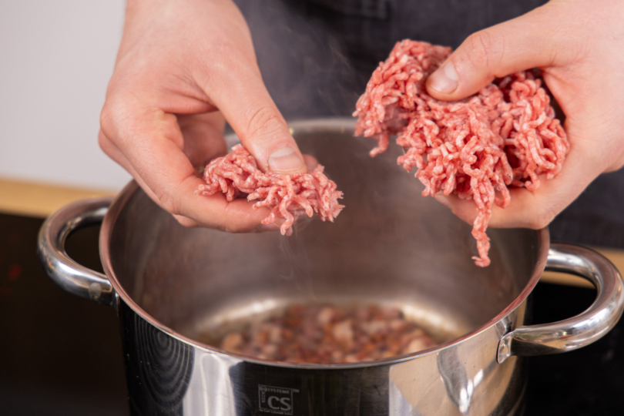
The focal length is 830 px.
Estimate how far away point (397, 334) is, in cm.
51.0
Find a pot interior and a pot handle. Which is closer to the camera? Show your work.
Pot interior: at (323, 253), depth ≈ 53.0 cm
Pot handle: at (63, 261), depth ≈ 38.7 cm
Depths: 38.7 < 53.0
Closer: pot handle
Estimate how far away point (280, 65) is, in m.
0.589
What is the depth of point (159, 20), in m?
0.426
